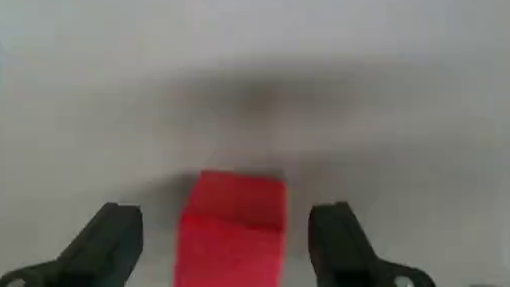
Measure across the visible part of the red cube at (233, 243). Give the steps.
Actual span ≈ 4.6 cm
Edge pixels: (177, 236), (285, 250)
Apparent span = √((285 - 177)² + (250 - 236)²) = 109 px
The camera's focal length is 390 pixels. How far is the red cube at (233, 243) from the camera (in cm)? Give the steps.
Depth = focal length · actual span / apparent span = 390 · 4.6 / 109 = 16.5 cm
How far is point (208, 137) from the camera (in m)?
0.217
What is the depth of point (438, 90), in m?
0.204
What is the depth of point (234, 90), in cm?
21.1
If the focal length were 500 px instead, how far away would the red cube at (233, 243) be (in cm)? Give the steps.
Depth = focal length · actual span / apparent span = 500 · 4.6 / 109 = 21.1 cm
